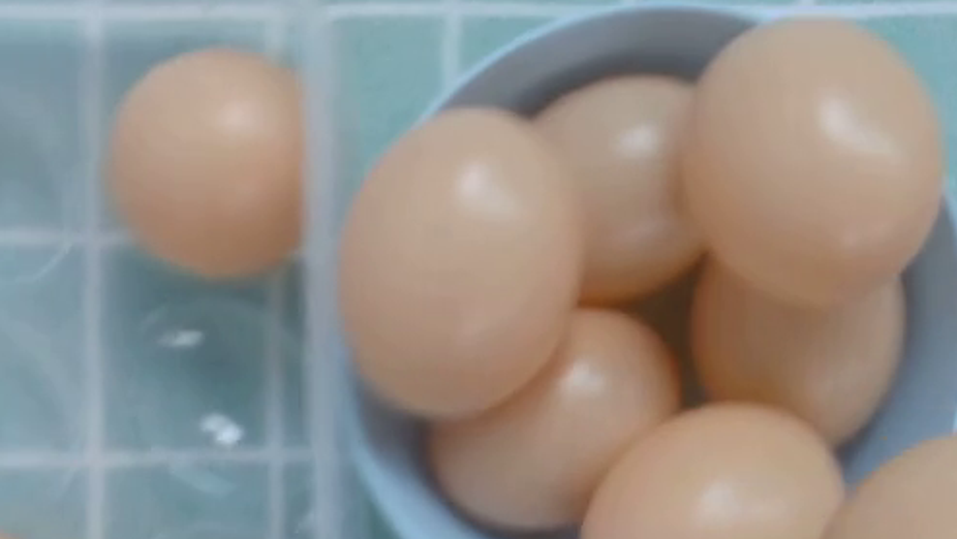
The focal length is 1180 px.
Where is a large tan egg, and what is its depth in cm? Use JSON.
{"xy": [463, 229], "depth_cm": 19.6}
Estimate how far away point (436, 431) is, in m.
0.242
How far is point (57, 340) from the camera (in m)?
0.272
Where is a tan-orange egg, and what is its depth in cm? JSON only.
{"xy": [727, 495], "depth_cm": 21.2}
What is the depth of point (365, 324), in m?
0.204
